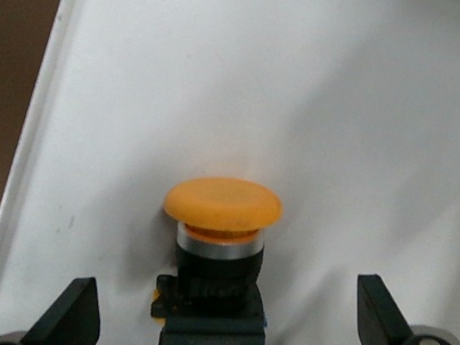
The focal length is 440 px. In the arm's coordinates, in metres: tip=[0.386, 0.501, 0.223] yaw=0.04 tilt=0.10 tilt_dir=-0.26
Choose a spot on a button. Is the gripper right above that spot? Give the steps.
Button: at (221, 241)
Going straight down, the gripper lands at: (227, 284)
Gap right in the image ≈ -0.002 m
Gap up in the image ≈ 0.027 m
Image right, in the arm's axes = (cos(yaw), sin(yaw)) = (cos(0.04), sin(0.04)) = (0.999, 0.040)
Image up, in the arm's axes = (-sin(yaw), cos(yaw)) = (-0.040, 0.999)
Move = gap right × image right + gap up × image up = -0.002 × (0.999, 0.040) + 0.027 × (-0.040, 0.999) = (-0.003, 0.027) m
New position = tip + move = (0.386, 0.501) + (-0.003, 0.027) = (0.383, 0.528) m
Distance to move = √((-0.003)² + 0.027²) = 0.027 m
Lined up (within 0.02 m)? 0.027 ≥ 0.02, so no
